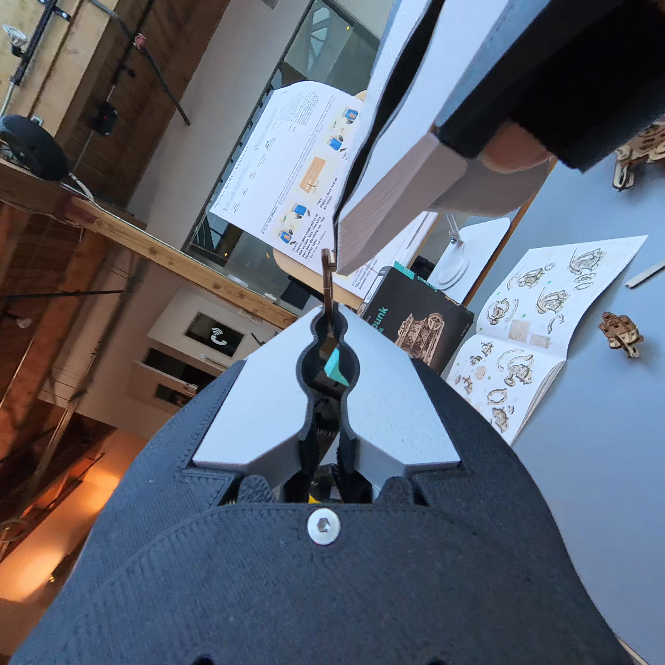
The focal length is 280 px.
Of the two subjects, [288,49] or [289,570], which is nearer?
[289,570]

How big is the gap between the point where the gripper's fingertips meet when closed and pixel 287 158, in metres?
0.458

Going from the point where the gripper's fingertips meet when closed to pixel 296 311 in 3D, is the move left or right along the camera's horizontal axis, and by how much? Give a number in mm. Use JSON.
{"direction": "left", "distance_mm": 462}

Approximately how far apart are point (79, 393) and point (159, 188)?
3.269 meters

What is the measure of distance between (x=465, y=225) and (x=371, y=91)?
62.6 cm

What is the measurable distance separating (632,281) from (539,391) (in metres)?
0.137

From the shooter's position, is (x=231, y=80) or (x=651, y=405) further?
(x=231, y=80)

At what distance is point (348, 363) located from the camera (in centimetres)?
10.4

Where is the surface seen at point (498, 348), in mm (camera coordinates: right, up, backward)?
(220, -21, -371)

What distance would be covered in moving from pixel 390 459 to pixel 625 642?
269 mm

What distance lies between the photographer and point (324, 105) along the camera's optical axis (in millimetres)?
477

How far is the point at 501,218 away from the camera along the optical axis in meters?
0.517

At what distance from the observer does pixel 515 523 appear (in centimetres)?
5.4

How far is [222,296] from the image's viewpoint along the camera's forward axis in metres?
2.690

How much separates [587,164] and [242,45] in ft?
16.286

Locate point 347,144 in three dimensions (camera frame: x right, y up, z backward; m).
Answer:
(0.025, 0.319, -0.472)

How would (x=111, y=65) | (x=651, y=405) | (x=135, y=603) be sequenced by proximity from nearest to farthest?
1. (x=135, y=603)
2. (x=651, y=405)
3. (x=111, y=65)

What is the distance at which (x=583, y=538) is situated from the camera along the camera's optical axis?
0.719 ft

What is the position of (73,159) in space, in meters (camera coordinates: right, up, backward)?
(-2.616, 1.742, -2.815)

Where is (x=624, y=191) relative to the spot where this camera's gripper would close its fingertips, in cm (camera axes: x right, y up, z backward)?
(34.5, 15.2, -17.7)

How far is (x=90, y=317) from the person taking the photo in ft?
13.379

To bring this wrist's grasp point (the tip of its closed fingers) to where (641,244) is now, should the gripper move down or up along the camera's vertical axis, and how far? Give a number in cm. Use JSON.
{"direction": "up", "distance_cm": 7.6}

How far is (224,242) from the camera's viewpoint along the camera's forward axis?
161.91 inches

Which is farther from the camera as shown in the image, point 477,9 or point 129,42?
point 129,42

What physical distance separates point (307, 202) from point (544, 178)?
44.8 cm

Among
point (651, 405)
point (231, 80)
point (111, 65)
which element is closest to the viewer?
point (651, 405)

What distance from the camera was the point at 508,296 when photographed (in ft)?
1.280
